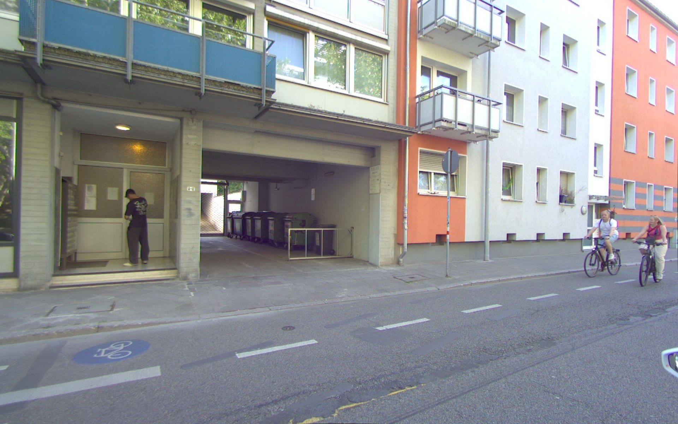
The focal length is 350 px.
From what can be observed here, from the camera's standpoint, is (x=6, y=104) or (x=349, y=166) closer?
(x=6, y=104)

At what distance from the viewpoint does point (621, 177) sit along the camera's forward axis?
17.6 metres

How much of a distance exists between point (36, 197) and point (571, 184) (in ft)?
58.7

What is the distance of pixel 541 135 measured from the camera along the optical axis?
1391cm

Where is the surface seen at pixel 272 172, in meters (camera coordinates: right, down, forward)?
(-2.76, -1.58, 13.79)

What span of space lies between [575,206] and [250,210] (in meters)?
15.4

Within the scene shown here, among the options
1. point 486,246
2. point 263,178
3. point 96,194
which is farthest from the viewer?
point 263,178

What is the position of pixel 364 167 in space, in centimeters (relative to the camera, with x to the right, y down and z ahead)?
(74, -142, 1094)

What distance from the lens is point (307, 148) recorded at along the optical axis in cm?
948

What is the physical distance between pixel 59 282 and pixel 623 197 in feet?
76.6

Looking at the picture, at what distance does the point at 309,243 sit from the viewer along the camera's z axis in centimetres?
1358

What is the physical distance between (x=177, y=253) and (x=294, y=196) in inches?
341

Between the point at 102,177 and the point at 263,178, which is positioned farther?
the point at 263,178

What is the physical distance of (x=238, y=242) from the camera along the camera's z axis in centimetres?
1536

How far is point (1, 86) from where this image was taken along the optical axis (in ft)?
19.7

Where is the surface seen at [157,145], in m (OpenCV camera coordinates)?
(-4.95, -1.78, 9.36)

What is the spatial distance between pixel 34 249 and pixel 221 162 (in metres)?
7.13

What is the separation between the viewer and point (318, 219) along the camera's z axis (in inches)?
539

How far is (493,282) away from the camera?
27.5 feet

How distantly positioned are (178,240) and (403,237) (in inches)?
234

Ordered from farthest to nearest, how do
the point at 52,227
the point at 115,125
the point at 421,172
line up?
the point at 421,172, the point at 115,125, the point at 52,227

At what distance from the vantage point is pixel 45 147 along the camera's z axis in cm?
630
